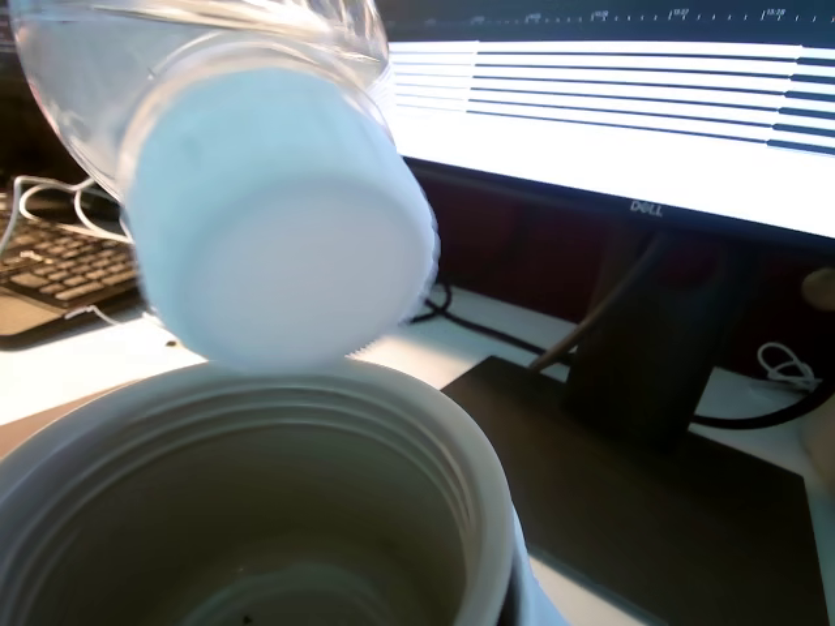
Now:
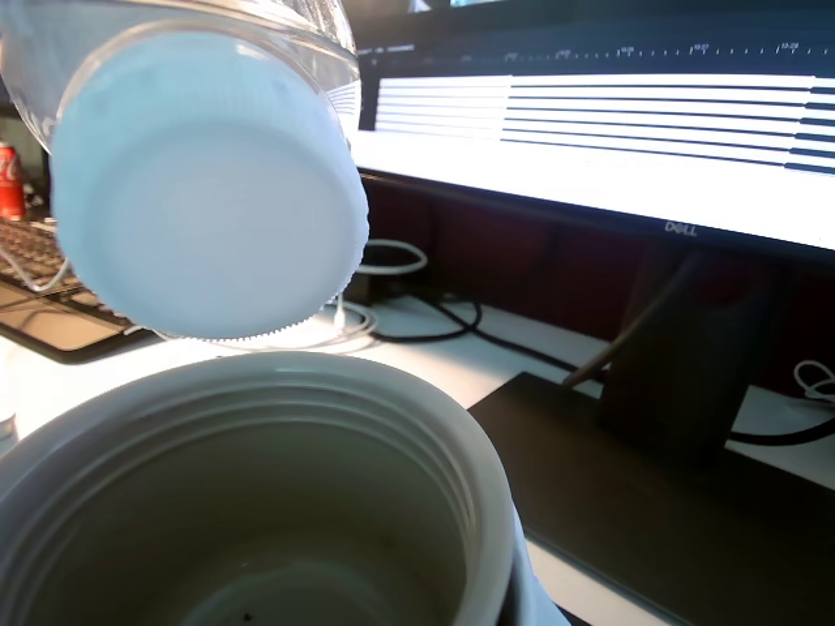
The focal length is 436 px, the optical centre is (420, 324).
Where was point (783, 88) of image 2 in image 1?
[767, 58]
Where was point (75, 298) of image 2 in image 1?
[14, 279]
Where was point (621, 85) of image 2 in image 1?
[596, 52]
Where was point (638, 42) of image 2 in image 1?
[613, 6]
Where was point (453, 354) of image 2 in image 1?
[422, 337]
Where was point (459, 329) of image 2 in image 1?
[429, 311]
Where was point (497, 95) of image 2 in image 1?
[463, 63]
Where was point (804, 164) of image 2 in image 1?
[787, 142]
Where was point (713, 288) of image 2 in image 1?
[684, 272]
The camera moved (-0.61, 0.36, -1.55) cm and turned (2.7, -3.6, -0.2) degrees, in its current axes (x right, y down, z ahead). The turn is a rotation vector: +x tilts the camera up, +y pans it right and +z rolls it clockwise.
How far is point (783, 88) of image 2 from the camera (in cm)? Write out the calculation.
In image 1: (767, 58)
Lens distortion: too large to triangulate
Estimated depth ~ 16.7 cm
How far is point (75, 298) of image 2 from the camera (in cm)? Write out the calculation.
In image 1: (14, 279)
Lens distortion: too large to triangulate
Estimated depth ~ 38.7 cm
